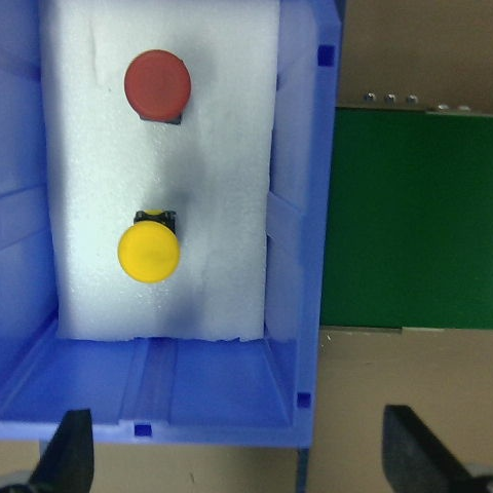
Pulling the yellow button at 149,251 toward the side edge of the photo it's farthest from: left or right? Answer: right
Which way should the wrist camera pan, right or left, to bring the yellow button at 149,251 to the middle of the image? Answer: left
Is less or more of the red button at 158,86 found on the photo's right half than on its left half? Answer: less
